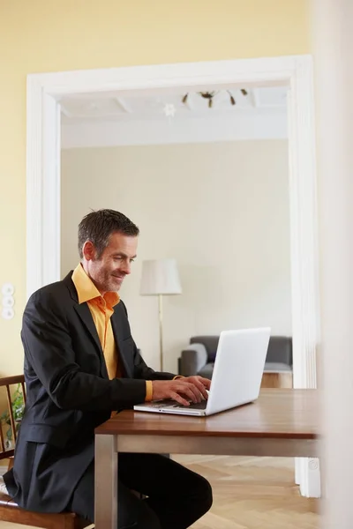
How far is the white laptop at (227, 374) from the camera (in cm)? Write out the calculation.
Edges: (134, 409), (270, 329)
Real size ≈ 45.4 cm
Size in the image = √((270 - 134)² + (409 - 329)²) = 158 px
Focal length ≈ 640 px
Depth = focal length × real size / size in the image = 640 × 45.4 / 158 = 183.9 cm
